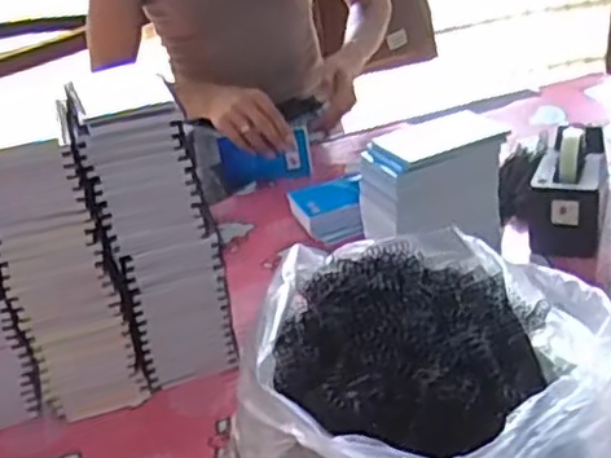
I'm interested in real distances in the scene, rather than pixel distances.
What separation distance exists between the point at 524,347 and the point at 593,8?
177.1 centimetres

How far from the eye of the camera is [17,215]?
0.729m

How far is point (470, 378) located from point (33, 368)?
44.3 cm

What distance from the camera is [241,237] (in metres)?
1.105

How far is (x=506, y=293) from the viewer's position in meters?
0.702

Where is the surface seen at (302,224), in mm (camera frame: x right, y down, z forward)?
(-4, -6, 1086)

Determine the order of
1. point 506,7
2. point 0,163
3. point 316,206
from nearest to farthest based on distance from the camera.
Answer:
point 0,163 < point 316,206 < point 506,7

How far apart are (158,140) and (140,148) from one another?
17 millimetres

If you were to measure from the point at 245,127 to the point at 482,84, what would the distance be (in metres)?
1.176

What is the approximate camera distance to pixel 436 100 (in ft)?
7.136

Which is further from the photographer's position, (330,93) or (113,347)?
(330,93)

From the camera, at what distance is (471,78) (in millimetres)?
2178

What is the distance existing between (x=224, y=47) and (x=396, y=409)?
96.7cm

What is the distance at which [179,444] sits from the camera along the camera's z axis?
0.768 m

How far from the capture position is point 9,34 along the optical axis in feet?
5.852

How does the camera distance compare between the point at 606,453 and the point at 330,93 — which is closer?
the point at 606,453

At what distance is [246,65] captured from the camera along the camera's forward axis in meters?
1.422

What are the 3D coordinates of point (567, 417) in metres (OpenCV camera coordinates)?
(0.169, 0.122, 0.531)

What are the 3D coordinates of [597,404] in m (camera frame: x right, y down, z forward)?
(0.193, 0.116, 0.545)

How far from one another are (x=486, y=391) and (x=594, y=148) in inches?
23.28

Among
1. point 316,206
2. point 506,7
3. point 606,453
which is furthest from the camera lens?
point 506,7

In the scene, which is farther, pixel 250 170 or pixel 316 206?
pixel 250 170

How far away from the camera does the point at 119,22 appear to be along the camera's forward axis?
1.369 meters
